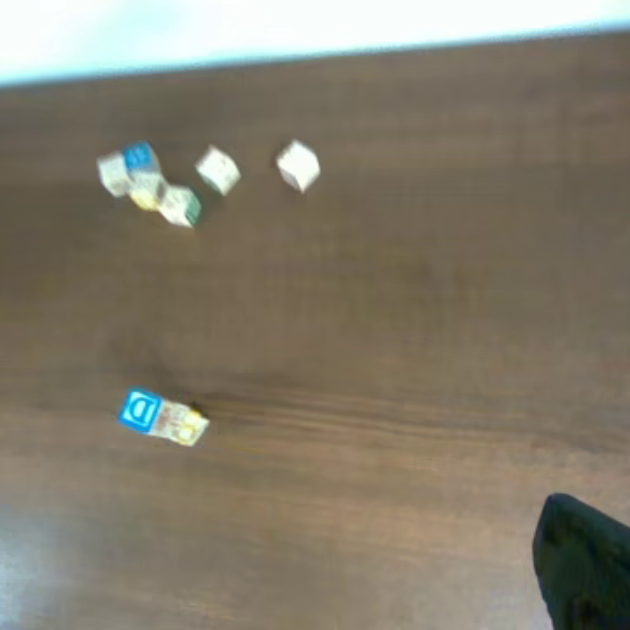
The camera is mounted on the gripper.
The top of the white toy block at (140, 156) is 1.3 in above the work surface.
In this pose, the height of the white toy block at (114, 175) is 1.2 in.
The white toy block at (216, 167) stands 1.3 in high.
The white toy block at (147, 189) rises 1.3 in from the work surface.
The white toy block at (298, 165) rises 1.3 in from the work surface.
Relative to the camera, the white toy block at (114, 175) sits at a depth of 24.9 in.
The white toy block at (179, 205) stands 1.3 in high.
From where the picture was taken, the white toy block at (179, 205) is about 23.5 in away.
